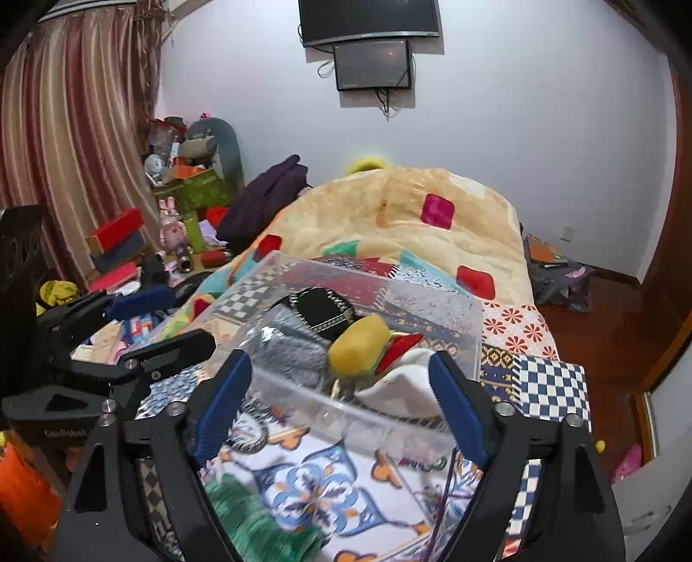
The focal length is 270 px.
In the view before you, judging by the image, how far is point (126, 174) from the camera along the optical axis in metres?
1.255

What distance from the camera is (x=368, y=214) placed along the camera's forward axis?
2.257 feet

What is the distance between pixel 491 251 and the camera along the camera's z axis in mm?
579

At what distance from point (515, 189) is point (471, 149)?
1.116 ft

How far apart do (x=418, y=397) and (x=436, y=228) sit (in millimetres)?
523

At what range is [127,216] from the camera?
2.943 ft

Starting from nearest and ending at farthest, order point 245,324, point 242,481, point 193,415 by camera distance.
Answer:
point 193,415 < point 242,481 < point 245,324

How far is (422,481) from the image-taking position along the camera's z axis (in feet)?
0.575

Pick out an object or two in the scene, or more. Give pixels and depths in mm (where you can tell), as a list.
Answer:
- yellow sponge (357, 344): 194 mm
- clear plastic bin (433, 311)
- white cloth (407, 385): 185 mm
- clear bag (286, 350)

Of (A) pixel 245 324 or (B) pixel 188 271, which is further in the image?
(B) pixel 188 271

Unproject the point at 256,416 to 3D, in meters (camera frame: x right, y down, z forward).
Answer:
(-0.081, 0.128, 0.233)

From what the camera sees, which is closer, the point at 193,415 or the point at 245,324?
the point at 193,415

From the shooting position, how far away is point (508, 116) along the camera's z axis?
0.969 meters

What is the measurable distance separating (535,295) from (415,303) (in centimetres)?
123.6

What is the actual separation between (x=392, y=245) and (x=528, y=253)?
41.53 inches

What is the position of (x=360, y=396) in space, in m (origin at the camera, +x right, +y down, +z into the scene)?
(0.018, 0.088, 0.201)

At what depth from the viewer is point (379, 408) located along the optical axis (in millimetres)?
209

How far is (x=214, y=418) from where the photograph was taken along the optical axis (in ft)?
0.225
